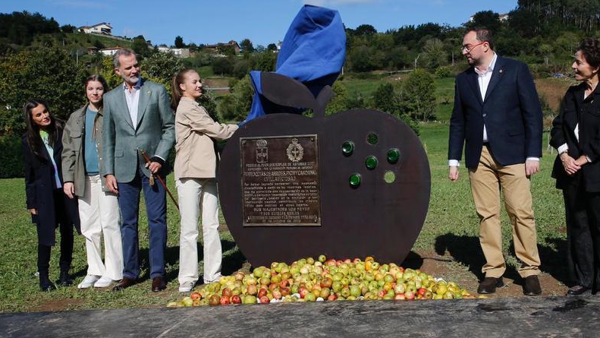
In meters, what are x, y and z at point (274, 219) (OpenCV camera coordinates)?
(-0.22, 0.44, 5.81)

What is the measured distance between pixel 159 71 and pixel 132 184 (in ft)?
155

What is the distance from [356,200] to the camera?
18.1 feet

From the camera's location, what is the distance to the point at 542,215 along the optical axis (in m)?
9.43

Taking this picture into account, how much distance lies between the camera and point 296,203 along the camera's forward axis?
5.74 metres

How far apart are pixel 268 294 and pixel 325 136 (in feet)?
4.95

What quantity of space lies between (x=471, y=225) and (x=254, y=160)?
4.19m

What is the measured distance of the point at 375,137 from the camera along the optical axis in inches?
215

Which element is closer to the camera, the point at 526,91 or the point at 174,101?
the point at 526,91

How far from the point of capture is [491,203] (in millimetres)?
5318

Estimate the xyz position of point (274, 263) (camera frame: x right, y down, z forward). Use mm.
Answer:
(-222, 833, 5800)

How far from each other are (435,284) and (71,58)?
5313cm

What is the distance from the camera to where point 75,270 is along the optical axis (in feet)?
25.3

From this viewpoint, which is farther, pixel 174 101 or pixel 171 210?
pixel 171 210

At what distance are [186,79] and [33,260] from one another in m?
3.85

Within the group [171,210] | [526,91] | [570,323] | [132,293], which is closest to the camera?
[570,323]

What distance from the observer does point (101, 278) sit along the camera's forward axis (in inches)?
261

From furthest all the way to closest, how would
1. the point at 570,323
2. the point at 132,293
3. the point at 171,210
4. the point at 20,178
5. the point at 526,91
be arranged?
the point at 20,178
the point at 171,210
the point at 132,293
the point at 526,91
the point at 570,323

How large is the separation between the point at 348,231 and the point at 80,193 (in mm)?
2726

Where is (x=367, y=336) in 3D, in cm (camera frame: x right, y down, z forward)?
(23, 56, 217)

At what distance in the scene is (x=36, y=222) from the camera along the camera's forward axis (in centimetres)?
658

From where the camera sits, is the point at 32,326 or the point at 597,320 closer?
the point at 597,320

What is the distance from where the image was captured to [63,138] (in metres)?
6.59
